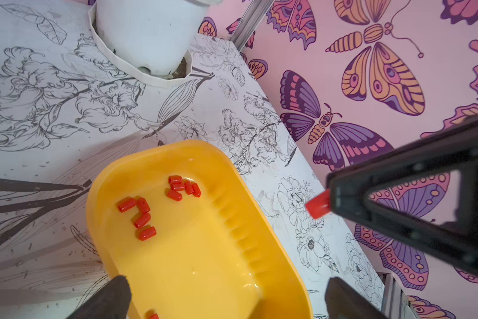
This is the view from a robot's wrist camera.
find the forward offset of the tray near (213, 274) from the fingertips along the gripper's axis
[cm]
10.8

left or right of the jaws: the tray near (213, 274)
left

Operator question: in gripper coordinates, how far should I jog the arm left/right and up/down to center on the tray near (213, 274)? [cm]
left 1.9 and down 12.8

